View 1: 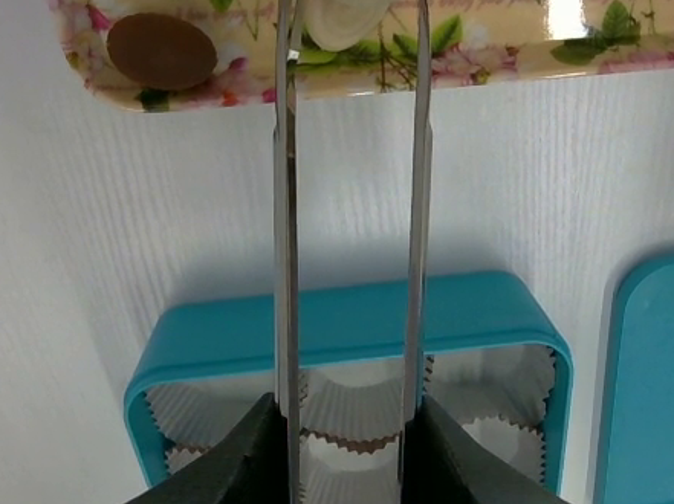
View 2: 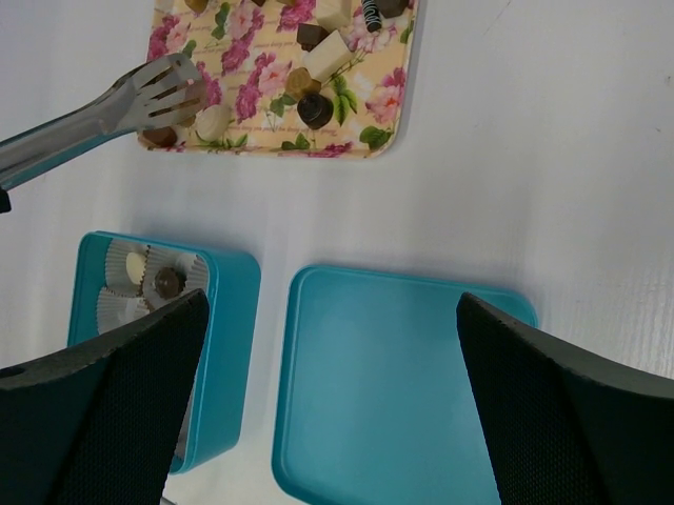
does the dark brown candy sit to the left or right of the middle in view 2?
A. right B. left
B. left
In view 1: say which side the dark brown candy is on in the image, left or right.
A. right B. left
B. left
